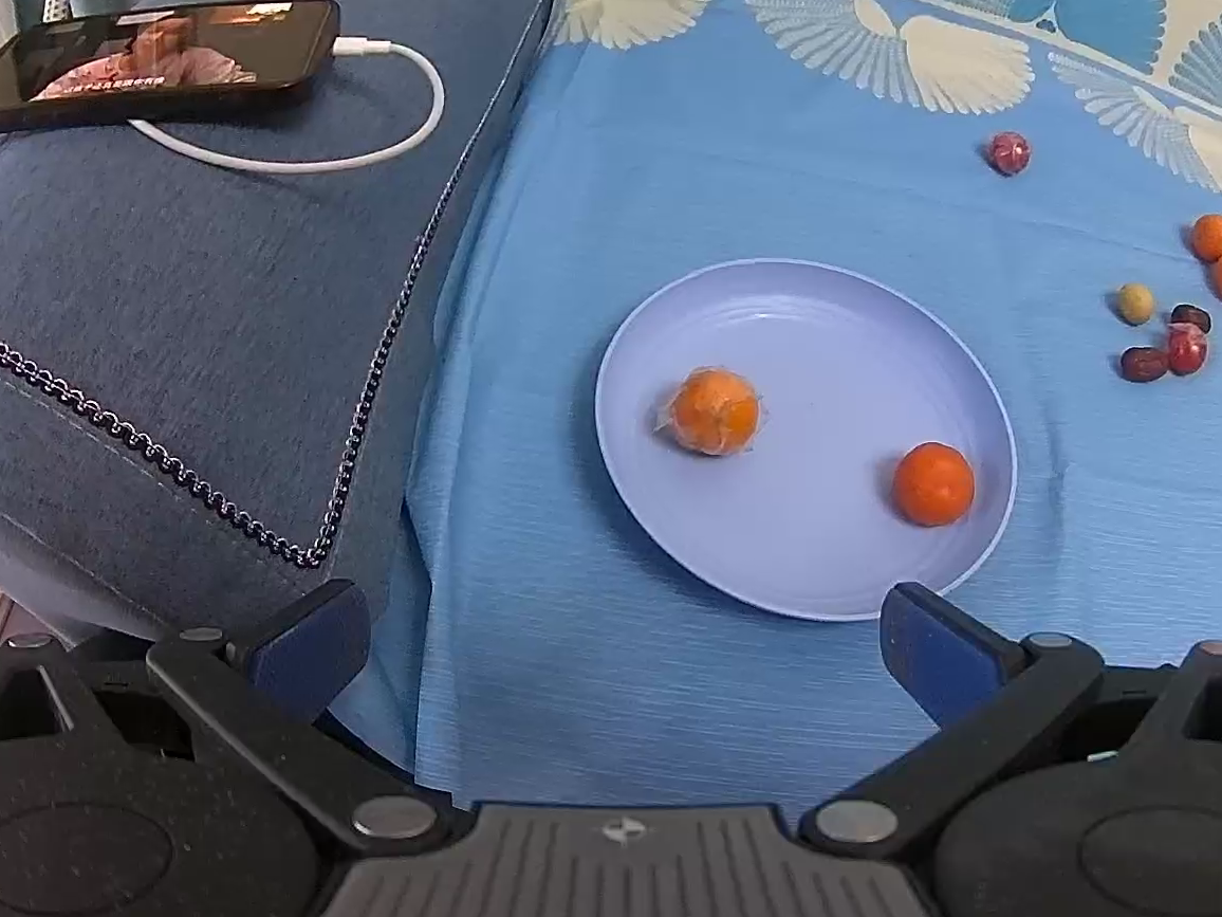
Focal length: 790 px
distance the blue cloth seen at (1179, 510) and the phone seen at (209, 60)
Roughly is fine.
50 cm.
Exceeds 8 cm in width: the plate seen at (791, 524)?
Yes.
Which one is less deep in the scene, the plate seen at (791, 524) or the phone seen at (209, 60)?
The phone.
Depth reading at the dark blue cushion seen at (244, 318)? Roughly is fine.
23 cm.
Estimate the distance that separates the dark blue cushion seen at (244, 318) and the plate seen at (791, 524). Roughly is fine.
23 cm.
